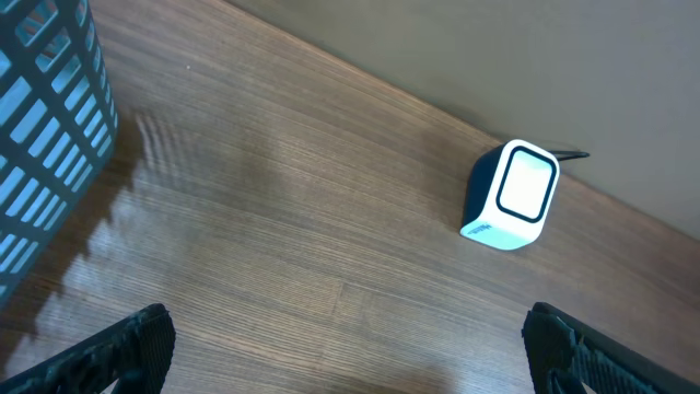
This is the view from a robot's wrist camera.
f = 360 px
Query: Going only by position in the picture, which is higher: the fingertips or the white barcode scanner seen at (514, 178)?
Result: The white barcode scanner seen at (514, 178) is higher in the picture.
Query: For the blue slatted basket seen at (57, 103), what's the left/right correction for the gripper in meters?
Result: 0.184 m left.
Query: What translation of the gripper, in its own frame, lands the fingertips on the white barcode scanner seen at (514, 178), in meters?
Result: It's 0.198 m right, 0.095 m down and 0.323 m forward.
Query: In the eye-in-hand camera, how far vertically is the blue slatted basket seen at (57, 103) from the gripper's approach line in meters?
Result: 0.028 m up in the wrist view.
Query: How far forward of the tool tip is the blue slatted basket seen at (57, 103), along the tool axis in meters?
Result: Close to 0.153 m.
